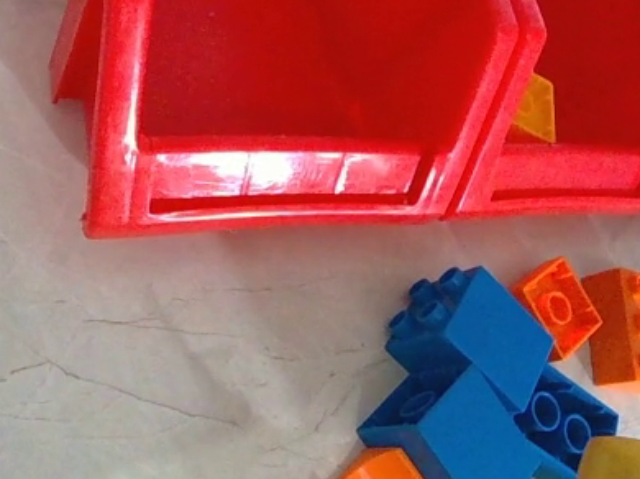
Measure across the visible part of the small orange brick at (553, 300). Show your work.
True span: about 3.5 cm
Endpoints: (535, 270), (580, 345)
Span in pixels = sqrt((580 - 535)^2 + (345 - 270)^2) = 87 px
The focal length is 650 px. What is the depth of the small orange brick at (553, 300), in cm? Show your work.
Distance from the camera = focal length * true span / span in pixels = 650 * 3.5 / 87 = 26.1 cm
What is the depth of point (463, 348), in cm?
20.2
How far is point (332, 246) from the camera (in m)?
0.231
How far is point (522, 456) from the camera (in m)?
0.198
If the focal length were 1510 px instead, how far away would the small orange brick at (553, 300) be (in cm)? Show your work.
Distance from the camera = focal length * true span / span in pixels = 1510 * 3.5 / 87 = 60.7 cm
